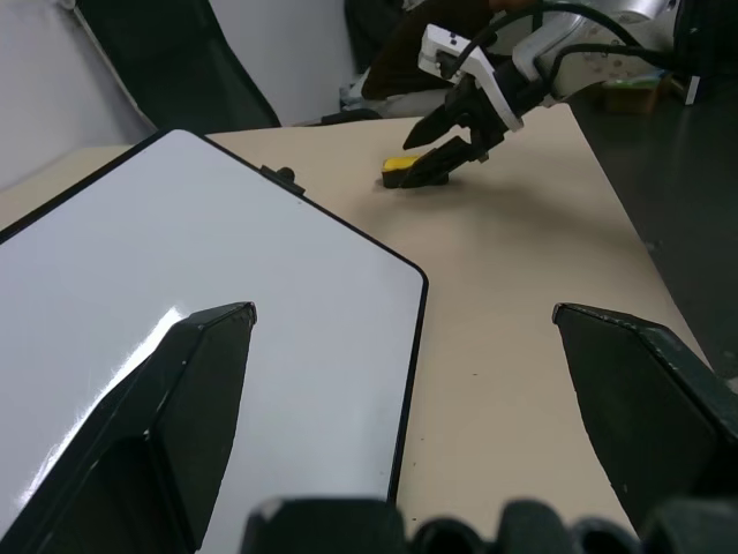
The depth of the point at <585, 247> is 34.6 centimeters.
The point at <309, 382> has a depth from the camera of 21.9 centimeters.
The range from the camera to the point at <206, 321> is 7.9 centimeters.
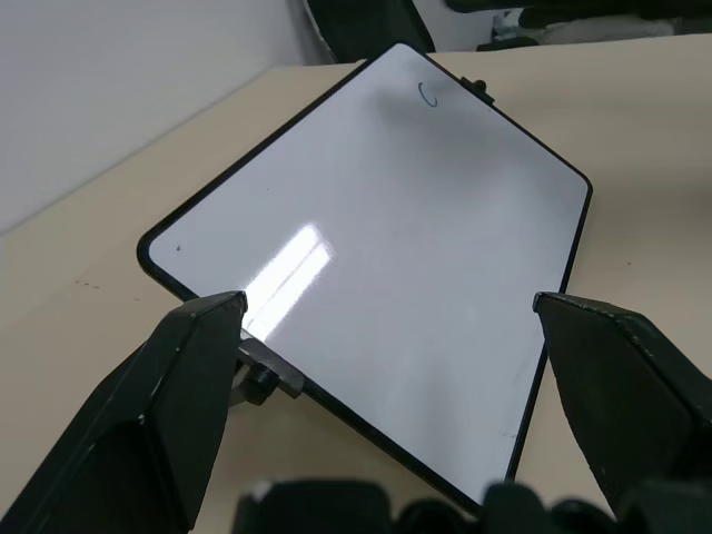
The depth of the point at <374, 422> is 19.2 centimeters.
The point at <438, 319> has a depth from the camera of 23.0 centimeters.
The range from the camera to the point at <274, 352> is 18.6 centimeters.
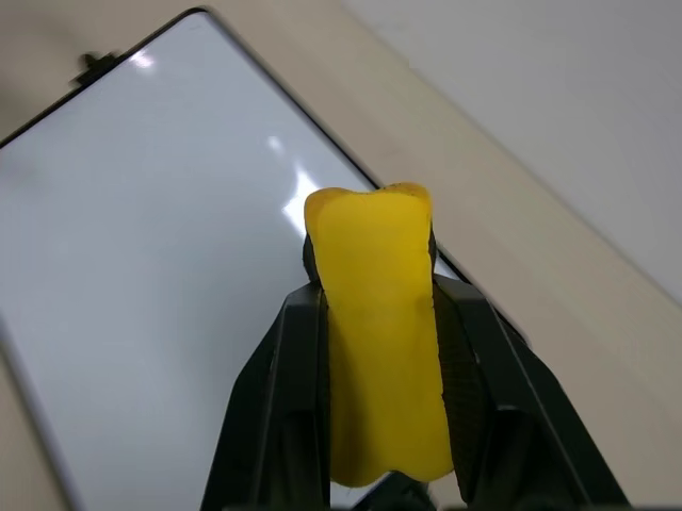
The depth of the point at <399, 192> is 9.5 centimeters.
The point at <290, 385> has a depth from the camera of 6.4 centimeters.
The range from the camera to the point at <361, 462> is 8.3 centimeters.
